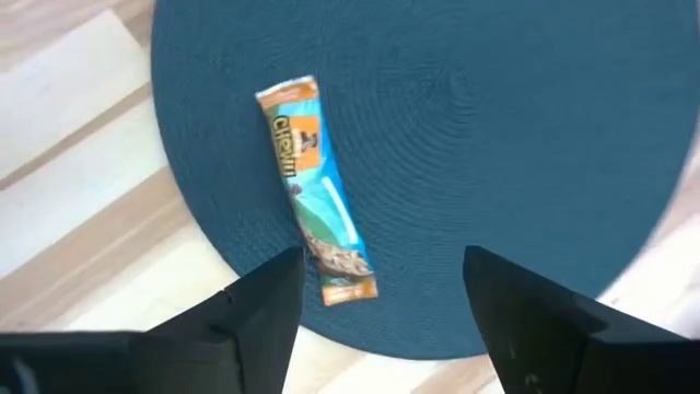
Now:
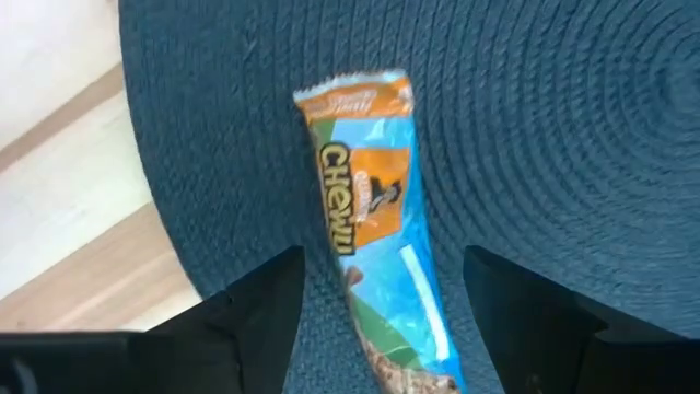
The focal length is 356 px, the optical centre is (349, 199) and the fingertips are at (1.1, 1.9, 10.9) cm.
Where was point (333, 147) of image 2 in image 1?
[279, 118]
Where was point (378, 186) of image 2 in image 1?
[305, 136]
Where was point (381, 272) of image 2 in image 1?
[313, 188]
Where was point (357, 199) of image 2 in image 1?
[294, 143]
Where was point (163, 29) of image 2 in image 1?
[176, 63]
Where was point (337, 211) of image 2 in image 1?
[284, 152]
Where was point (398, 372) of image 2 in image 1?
[327, 248]
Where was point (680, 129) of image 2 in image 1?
[461, 108]
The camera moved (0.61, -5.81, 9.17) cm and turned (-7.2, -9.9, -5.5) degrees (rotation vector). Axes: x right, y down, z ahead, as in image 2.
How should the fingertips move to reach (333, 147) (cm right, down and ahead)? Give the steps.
In image 1: (279, 118)
Lens distortion: small
Without the rotation = (279, 118) rotated by (7.2, 9.9, 5.5) degrees = (350, 68)
Disparity in y = 68 - 147 = -79 px
Pixels from centre = 68 - 199 = -131 px
Depth = (focal length · move down - pixels from centre · move ahead) / disparity = (356 · (-5.81) - (-131) · 9.17) / (-79) = (-2068.36 - (-1201.27)) / (-79) = -867.09 / (-79) = 11.0 cm
Right of the camera = (x - centre x) · depth / focal length = (333 - 349) · 11.0 / 356 = -0.5 cm
Down from the camera = (y - centre y) · depth / focal length = (147 - 199) · 11.0 / 356 = -1.6 cm
Offset = (right, down, depth) - fingertips = (-0.5, -1.6, 11.0) - (1.1, 1.9, 10.9) = (-1.6, -3.5, 0.1) cm
Would the fingertips close on that exact spot? no
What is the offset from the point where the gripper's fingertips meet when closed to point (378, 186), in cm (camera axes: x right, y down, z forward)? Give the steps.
In image 1: (305, 136)
Lens distortion: small
Without the rotation = (305, 136) rotated by (7.2, 9.9, 5.5) degrees = (375, 88)
Disparity in y = 88 - 186 = -98 px
Pixels from centre = 88 - 199 = -111 px
Depth = (focal length · move down - pixels from centre · move ahead) / disparity = (356 · (-5.81) - (-111) · 9.17) / (-98) = (-2068.36 - (-1017.87)) / (-98) = -1050.49 / (-98) = 10.7 cm
Right of the camera = (x - centre x) · depth / focal length = (378 - 349) · 10.7 / 356 = 0.9 cm
Down from the camera = (y - centre y) · depth / focal length = (186 - 199) · 10.7 / 356 = -0.4 cm
Offset = (right, down, depth) - fingertips = (0.9, -0.4, 10.7) - (1.1, 1.9, 10.9) = (-0.2, -2.3, -0.2) cm
Would the fingertips close on that exact spot? no
